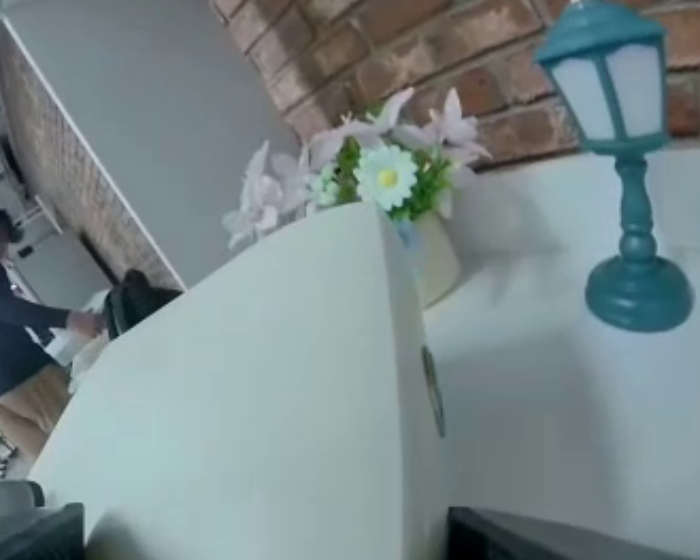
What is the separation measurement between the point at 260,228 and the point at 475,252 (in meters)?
0.231

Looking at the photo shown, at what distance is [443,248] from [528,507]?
0.733 feet

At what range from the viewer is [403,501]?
4.4 cm

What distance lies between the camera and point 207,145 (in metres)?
0.349

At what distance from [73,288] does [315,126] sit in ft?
7.966

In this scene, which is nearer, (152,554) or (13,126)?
(152,554)

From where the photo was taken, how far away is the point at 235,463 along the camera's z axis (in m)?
0.058

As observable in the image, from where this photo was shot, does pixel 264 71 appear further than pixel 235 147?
Yes

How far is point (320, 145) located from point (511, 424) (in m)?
0.238

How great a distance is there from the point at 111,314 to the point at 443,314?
723 millimetres

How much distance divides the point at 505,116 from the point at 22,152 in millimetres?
3247

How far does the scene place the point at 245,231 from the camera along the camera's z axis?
0.915 feet

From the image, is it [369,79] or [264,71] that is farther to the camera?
[264,71]

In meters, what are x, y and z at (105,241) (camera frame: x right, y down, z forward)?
(-1.491, -0.318, 1.677)

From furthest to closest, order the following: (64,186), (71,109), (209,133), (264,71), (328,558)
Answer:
(64,186) → (264,71) → (209,133) → (71,109) → (328,558)

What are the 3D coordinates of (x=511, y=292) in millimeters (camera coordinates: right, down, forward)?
(140, 7, 283)

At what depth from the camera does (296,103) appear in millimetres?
484

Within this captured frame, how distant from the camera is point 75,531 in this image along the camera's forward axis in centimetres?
4.4

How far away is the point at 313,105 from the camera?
47.3 cm

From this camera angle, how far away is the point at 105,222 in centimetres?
144.8

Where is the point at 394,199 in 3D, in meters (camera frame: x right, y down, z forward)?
(0.026, -0.046, 0.194)

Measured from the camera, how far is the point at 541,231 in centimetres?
31.3

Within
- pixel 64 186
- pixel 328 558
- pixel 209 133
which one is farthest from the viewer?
pixel 64 186
